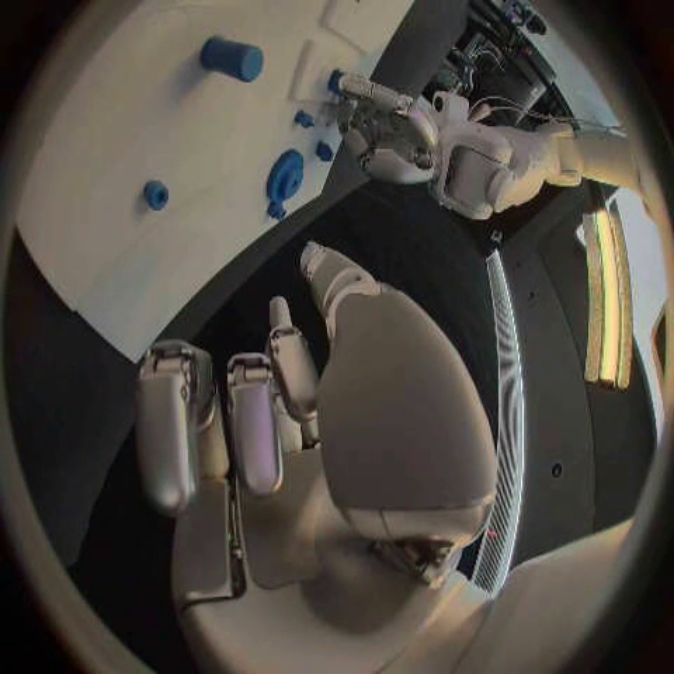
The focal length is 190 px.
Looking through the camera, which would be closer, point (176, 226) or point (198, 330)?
point (176, 226)

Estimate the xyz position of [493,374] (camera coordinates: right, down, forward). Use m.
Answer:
(1.157, 0.213, 1.055)

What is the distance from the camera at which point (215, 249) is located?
0.604 ft

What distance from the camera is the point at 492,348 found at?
114.5 centimetres

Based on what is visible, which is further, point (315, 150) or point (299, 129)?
point (315, 150)

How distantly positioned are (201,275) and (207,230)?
5.1 cm

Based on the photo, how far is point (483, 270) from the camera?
157.2 cm

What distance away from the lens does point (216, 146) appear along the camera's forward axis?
100 mm

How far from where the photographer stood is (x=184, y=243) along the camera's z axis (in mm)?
134

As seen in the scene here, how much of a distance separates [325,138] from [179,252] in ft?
0.776

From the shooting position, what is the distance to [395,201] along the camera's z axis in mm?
1266

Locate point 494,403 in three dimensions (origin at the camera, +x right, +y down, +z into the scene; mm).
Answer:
(1104, 362, 971)

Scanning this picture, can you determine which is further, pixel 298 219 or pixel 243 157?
pixel 298 219

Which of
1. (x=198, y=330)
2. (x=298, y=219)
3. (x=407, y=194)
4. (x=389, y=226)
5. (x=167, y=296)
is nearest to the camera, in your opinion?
(x=167, y=296)

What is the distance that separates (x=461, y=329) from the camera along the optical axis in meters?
1.048

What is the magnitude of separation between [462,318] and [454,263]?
1.464 feet

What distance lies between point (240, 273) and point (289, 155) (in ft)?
0.593

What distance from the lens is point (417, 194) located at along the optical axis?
1509 mm

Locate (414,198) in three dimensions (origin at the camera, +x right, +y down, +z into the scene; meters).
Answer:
(0.746, -1.001, 1.441)

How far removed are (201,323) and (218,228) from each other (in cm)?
14.5

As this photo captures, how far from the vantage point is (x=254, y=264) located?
0.329m

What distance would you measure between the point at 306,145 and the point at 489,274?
2.312 m

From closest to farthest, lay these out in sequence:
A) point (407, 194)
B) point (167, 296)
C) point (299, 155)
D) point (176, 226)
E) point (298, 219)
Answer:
point (176, 226)
point (167, 296)
point (299, 155)
point (298, 219)
point (407, 194)
